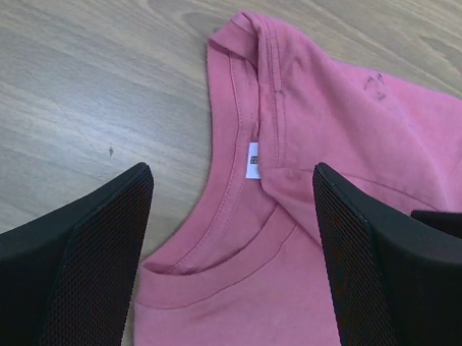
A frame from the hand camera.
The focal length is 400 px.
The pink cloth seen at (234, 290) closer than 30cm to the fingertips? yes
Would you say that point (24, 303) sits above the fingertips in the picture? no
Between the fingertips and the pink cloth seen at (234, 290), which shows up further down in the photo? the pink cloth seen at (234, 290)
